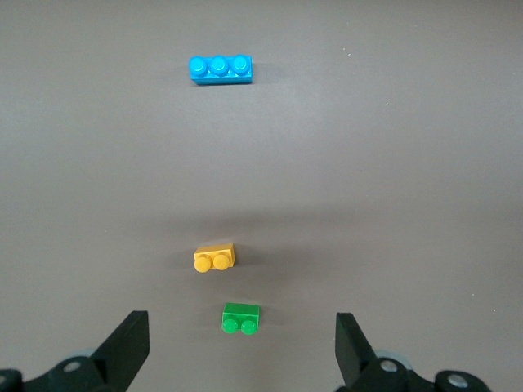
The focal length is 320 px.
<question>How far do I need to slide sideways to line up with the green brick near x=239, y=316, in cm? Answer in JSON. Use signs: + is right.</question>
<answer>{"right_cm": -3.3}</answer>
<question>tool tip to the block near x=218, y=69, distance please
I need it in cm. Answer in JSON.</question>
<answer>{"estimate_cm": 39.5}</answer>
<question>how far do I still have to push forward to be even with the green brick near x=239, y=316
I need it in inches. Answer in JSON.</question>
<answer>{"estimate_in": 14.2}</answer>
